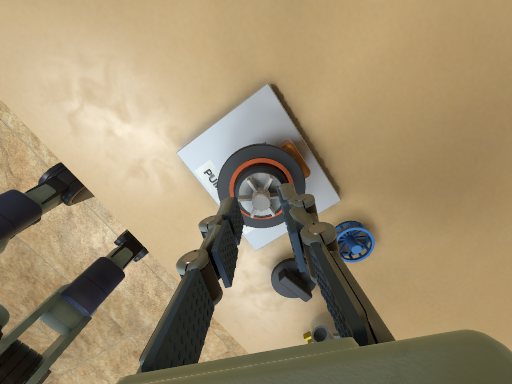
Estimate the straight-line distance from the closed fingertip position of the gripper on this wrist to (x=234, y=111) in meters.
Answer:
0.125

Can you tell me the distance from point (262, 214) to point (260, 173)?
0.127 feet

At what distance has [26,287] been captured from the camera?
55.97 inches

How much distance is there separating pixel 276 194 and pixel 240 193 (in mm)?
32

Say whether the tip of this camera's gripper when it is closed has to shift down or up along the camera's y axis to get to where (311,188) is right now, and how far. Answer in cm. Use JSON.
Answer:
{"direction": "up", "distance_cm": 2.1}

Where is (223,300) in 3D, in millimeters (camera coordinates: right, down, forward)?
(-46, 153, 339)

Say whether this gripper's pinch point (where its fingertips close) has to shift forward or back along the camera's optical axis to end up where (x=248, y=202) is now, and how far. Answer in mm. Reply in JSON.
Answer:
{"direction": "forward", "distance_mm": 45}

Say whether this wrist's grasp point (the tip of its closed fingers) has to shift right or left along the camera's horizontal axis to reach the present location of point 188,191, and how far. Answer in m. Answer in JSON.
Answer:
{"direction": "left", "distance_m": 0.083}

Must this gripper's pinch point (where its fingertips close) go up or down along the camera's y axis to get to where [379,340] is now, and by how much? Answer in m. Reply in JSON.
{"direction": "down", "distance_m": 0.022}

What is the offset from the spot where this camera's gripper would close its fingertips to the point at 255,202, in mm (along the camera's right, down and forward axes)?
(-3, -9, 24)

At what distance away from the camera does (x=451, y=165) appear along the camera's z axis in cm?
26.9

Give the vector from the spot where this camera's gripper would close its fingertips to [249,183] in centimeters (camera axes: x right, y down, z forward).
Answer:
(-0.8, -2.4, 2.9)

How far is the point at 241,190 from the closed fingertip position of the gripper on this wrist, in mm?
48

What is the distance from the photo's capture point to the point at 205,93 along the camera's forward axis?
24.8cm

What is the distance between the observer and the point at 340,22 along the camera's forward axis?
22.5 centimetres

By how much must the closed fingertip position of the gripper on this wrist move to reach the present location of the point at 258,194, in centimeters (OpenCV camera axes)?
(-0.1, -1.5, 2.3)

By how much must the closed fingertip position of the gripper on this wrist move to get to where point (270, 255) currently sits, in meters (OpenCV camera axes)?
(0.016, 0.065, 0.143)

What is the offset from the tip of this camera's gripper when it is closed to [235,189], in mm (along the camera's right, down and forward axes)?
(-21, -20, 45)

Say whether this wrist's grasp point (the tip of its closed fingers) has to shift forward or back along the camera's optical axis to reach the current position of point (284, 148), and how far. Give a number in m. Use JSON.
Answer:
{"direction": "forward", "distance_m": 0.055}
